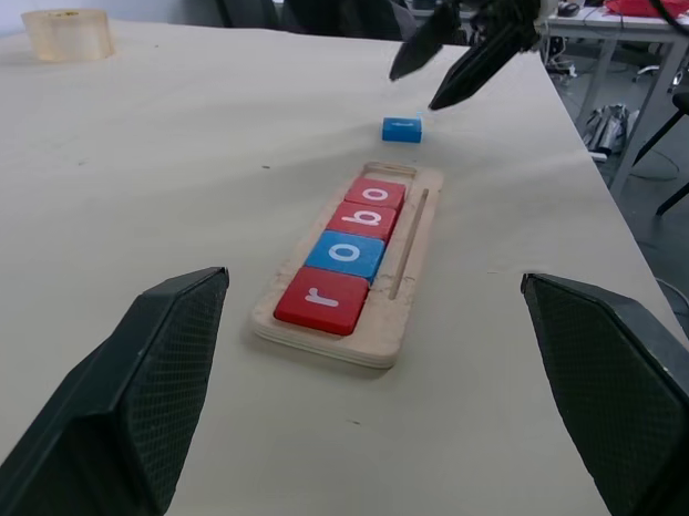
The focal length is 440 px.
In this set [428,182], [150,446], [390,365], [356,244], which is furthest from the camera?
[428,182]

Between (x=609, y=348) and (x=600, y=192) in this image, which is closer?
(x=609, y=348)

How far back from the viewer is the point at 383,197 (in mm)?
248

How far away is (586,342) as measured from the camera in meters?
0.08

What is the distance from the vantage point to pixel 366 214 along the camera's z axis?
232 millimetres

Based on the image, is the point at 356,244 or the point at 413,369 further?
the point at 356,244

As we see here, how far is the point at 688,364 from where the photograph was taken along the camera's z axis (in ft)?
0.21

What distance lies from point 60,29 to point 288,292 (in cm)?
52.9

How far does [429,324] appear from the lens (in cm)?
18.0

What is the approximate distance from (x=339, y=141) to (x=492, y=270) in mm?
182

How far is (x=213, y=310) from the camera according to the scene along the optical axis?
0.09 metres

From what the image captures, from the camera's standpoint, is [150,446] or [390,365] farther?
[390,365]

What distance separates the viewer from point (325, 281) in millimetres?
183

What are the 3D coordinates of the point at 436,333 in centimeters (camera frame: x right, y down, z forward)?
(3.7, 3.0, 17.6)

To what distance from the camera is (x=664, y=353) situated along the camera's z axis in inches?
2.52

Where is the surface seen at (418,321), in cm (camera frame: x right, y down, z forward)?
(3.0, 2.6, 18.2)

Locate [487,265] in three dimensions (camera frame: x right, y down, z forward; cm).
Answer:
(7.0, 0.4, 21.5)

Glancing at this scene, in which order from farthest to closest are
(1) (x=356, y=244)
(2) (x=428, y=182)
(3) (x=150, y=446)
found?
(2) (x=428, y=182) > (1) (x=356, y=244) > (3) (x=150, y=446)

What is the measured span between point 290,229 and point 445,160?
0.466 ft

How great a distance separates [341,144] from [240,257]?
159 mm

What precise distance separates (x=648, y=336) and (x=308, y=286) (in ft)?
0.42

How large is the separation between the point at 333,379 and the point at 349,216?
9.8 centimetres

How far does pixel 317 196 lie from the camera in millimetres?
269
